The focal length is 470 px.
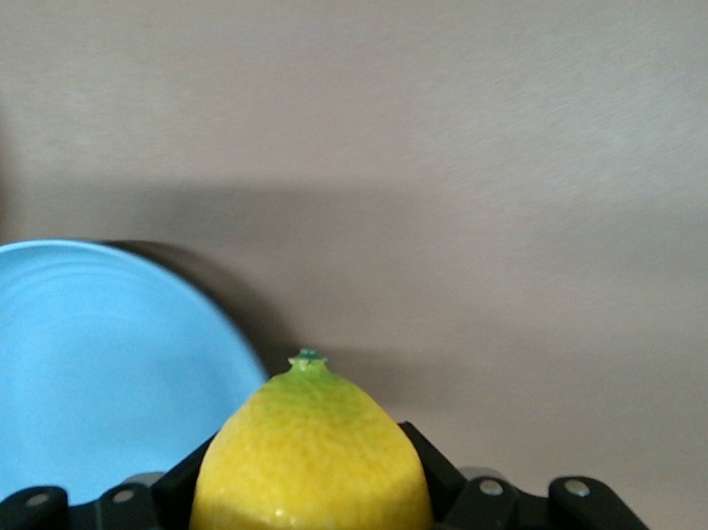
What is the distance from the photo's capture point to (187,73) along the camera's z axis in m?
0.210

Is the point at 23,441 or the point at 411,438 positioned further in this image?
the point at 23,441

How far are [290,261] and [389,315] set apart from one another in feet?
0.176

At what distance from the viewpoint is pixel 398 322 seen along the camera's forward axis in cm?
22.4

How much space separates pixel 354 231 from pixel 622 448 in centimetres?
16.7

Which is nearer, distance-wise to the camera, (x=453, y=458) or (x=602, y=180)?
(x=602, y=180)

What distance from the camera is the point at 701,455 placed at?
223 millimetres

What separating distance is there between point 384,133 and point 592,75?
0.090m

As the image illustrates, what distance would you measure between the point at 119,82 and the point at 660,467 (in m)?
0.316

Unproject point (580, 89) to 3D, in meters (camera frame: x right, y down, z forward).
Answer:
(0.096, -0.074, 0.197)

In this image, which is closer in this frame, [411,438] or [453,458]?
[411,438]

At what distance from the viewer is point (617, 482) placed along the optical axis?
23.0cm

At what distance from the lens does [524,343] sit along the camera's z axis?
22.0 cm

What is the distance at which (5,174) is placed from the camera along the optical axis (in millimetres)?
226

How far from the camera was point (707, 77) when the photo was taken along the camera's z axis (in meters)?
0.192

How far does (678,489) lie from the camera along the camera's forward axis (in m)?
0.228

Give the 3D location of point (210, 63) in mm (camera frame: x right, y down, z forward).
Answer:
(-64, -91, 208)
